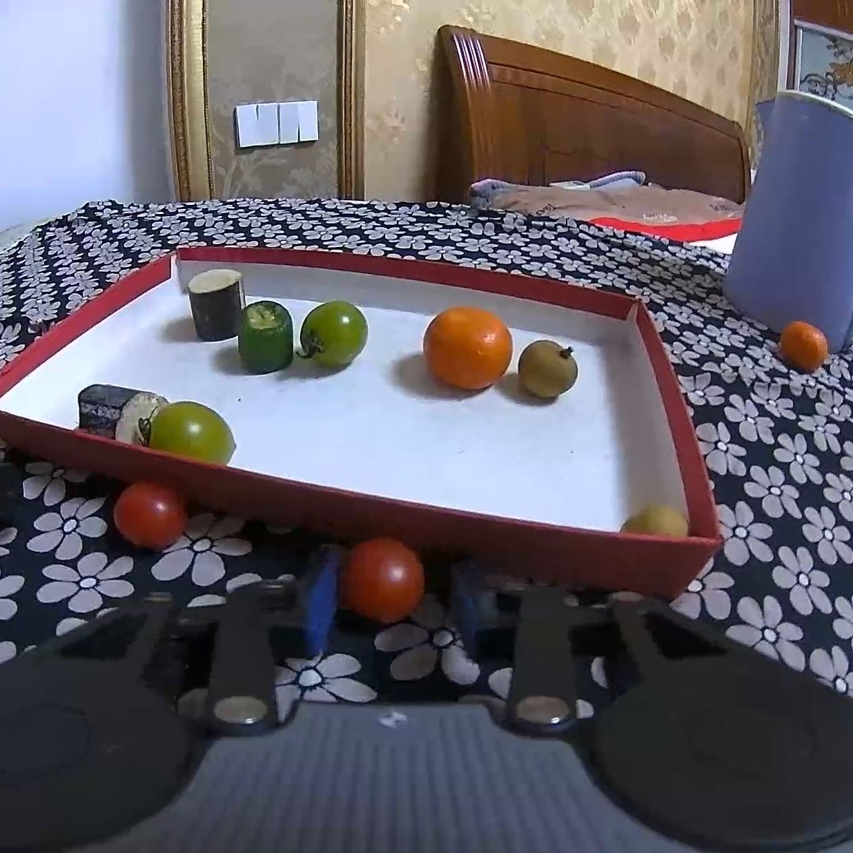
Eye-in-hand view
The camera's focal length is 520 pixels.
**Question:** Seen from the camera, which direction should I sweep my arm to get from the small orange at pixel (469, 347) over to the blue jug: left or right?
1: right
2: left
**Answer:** 1

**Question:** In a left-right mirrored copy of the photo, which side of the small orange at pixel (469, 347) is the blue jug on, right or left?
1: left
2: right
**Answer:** 1

